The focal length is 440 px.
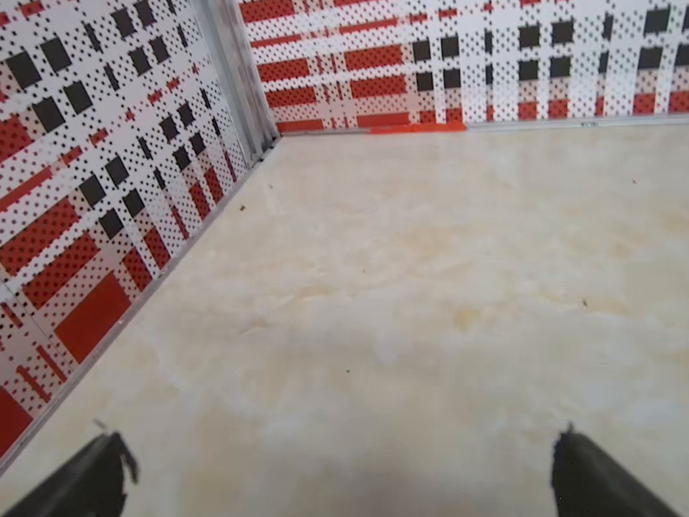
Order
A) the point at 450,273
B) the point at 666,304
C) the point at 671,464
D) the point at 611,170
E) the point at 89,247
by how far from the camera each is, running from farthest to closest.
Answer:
the point at 89,247
the point at 611,170
the point at 450,273
the point at 666,304
the point at 671,464

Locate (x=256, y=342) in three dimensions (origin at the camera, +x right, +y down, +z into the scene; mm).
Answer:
(-59, 51, 304)

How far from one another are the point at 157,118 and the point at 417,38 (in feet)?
0.946

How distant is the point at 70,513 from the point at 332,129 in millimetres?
525

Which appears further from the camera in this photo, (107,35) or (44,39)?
(107,35)

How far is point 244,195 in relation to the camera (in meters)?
0.449

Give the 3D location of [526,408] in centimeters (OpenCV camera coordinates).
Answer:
(9.2, 6.9, 23.6)

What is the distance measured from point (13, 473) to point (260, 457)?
15.4 cm

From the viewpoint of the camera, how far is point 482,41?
45.1 cm

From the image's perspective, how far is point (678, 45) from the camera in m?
0.407

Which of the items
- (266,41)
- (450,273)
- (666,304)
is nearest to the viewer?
(666,304)

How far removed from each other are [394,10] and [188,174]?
28.1 centimetres

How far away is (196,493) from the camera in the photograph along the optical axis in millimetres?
240

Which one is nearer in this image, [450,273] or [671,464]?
[671,464]

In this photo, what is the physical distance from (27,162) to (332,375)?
27.6 cm

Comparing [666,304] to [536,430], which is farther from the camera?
[666,304]

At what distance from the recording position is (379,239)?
355mm

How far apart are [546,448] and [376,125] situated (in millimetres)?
409

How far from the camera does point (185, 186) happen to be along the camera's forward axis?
48.8cm

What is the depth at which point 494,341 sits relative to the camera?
0.267 m

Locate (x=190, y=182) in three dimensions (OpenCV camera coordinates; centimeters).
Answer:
(-17.4, -8.2, 49.3)

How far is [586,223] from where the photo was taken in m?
0.321

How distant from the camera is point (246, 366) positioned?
0.292 m
